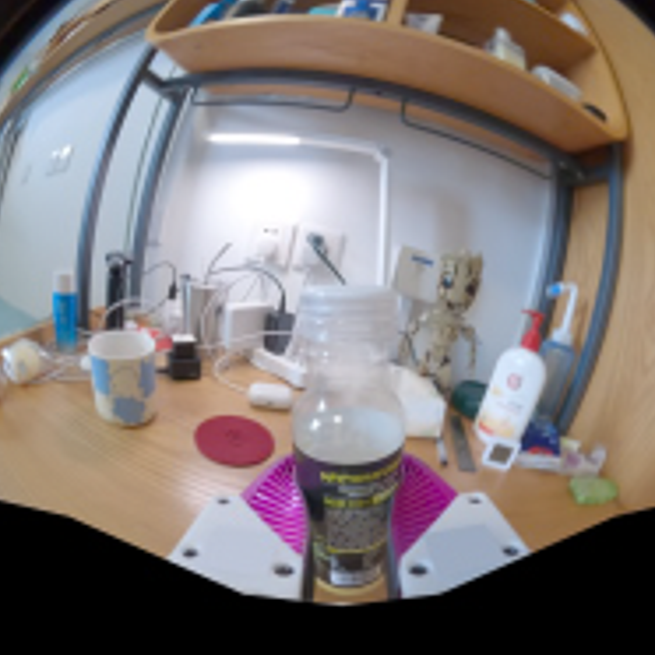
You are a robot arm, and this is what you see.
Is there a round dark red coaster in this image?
Yes

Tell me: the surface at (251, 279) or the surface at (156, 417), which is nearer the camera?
the surface at (156, 417)

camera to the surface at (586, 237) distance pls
It's 0.408m away.

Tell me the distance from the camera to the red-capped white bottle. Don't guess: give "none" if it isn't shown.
The depth is 0.350m.

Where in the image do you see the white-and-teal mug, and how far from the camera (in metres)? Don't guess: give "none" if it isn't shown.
(121, 371), 0.248m

